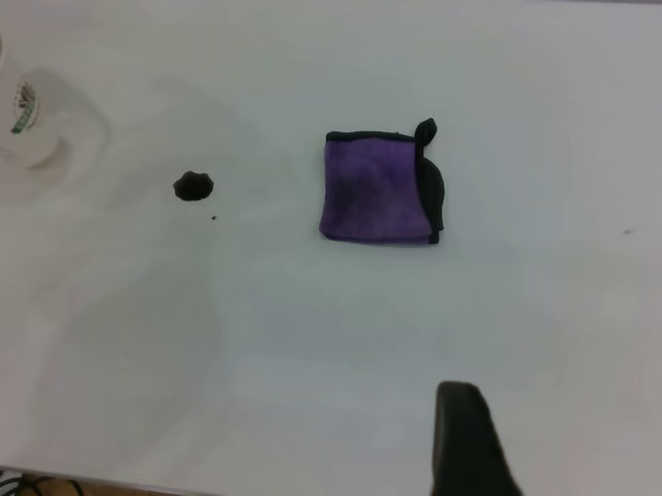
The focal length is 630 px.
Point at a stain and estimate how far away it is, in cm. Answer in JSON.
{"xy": [193, 186], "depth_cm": 61.1}
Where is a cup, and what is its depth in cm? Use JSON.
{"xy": [28, 140], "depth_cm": 59.5}
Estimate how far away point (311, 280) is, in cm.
54.6
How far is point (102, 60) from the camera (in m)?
0.71
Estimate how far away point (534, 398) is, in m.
0.48
